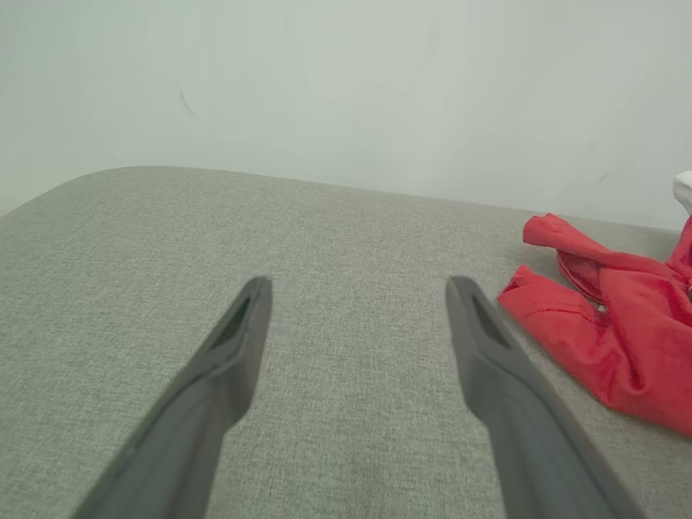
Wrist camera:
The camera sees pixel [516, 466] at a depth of 7cm.
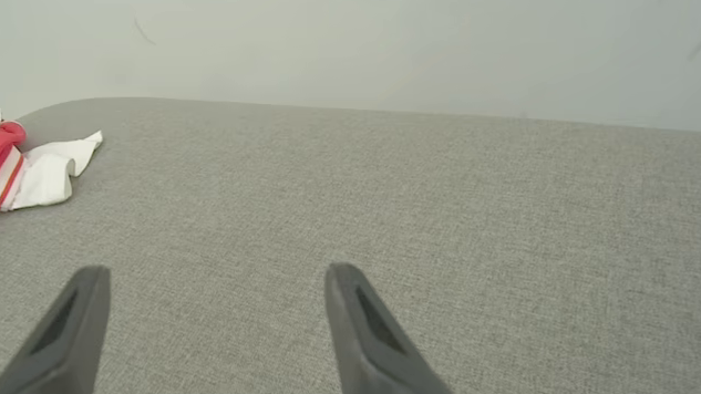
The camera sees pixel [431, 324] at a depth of 21cm.
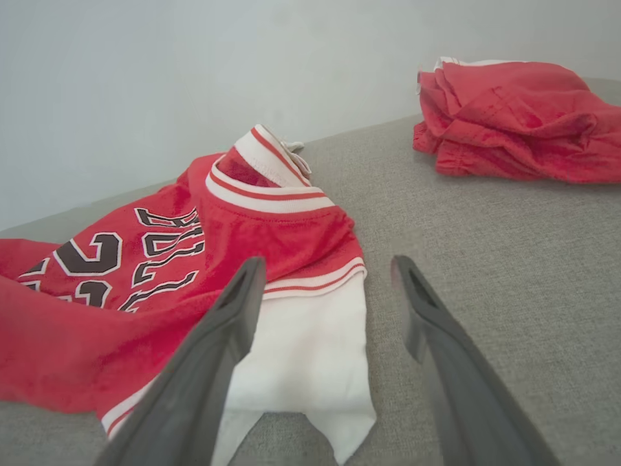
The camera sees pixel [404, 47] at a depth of 45cm.
